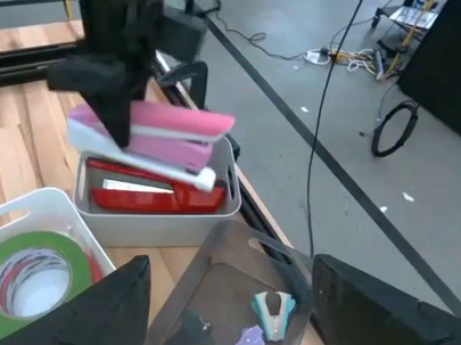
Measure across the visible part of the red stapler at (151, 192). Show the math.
Real size ≈ 15.7 cm
Edges: (103, 184), (220, 204)
Size in the image = √((220 − 103)² + (204 − 184)²) = 119 px
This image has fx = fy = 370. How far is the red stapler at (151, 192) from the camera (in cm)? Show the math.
Depth = focal length × real size ÷ size in the image = 370 × 15.7 ÷ 119 = 48.8 cm
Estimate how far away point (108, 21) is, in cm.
31.2
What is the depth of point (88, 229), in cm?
38.9
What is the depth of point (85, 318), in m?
0.066
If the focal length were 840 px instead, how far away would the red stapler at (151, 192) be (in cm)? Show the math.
Depth = focal length × real size ÷ size in the image = 840 × 15.7 ÷ 119 = 110.8 cm
